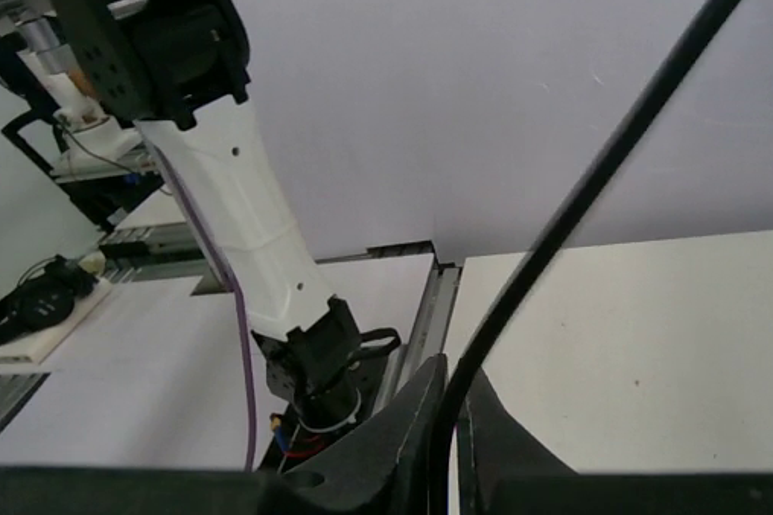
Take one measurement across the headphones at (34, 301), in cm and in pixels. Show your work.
Real size ≈ 7.0 cm
Endpoints: (20, 282), (52, 325)
Size in the image = √((52 - 20)² + (325 - 282)²) = 54 px
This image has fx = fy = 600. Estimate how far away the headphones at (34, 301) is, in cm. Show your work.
Distance = focal length × real size / size in the image = 600 × 7.0 / 54 = 77.8 cm
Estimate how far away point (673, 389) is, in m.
0.567
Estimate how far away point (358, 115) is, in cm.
74.9
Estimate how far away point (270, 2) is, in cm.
67.7
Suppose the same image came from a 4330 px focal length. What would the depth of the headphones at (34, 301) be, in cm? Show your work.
Distance = focal length × real size / size in the image = 4330 × 7.0 / 54 = 561.3 cm
